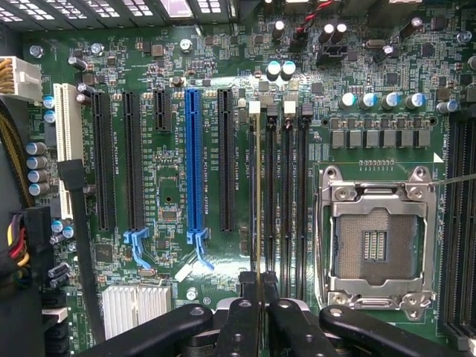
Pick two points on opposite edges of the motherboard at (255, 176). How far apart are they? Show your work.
Physical size: about 27.3 cm
Endpoints: (32, 183), (448, 171)
Size in the image = sqrt((448 - 32)^2 + (183 - 171)^2) = 416 px
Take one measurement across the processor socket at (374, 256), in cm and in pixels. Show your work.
Physical size: about 8.3 cm
Endpoints: (374, 308), (375, 182)
Size in the image = sqrt((375 - 374)^2 + (308 - 182)^2) = 126 px
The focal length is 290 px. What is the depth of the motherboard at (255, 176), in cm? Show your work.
Distance = focal length * physical size / size in the image = 290 * 27.3 / 416 = 19.0 cm
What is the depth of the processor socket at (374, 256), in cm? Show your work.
Distance = focal length * physical size / size in the image = 290 * 8.3 / 126 = 19.1 cm
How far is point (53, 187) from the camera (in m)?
0.201
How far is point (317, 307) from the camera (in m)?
0.195
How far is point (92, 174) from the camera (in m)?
0.198
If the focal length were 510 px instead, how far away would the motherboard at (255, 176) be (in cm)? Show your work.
Distance = focal length * physical size / size in the image = 510 * 27.3 / 416 = 33.5 cm
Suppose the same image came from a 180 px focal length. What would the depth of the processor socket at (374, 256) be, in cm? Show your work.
Distance = focal length * physical size / size in the image = 180 * 8.3 / 126 = 11.9 cm
